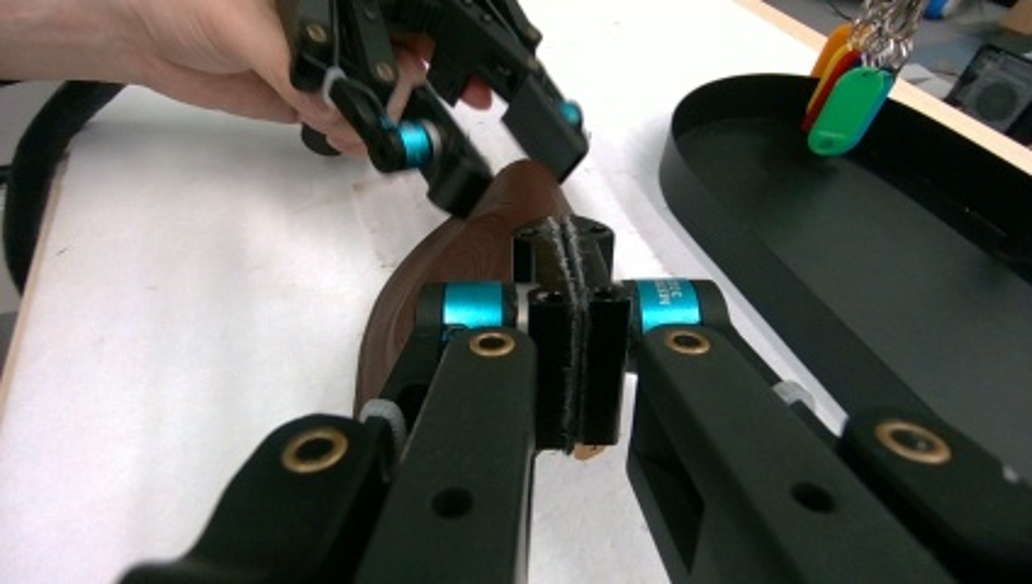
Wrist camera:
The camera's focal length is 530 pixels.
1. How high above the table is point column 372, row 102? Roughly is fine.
85 mm
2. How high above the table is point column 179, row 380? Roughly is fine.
0 mm
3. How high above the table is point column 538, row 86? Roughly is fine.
74 mm
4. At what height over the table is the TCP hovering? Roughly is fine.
84 mm
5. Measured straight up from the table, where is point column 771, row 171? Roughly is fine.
0 mm
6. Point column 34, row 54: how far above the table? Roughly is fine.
65 mm
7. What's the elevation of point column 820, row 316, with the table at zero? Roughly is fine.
25 mm
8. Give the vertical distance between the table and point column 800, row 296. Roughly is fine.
24 mm
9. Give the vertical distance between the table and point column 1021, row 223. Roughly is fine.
17 mm
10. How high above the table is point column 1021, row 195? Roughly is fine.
24 mm
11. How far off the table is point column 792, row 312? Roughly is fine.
16 mm
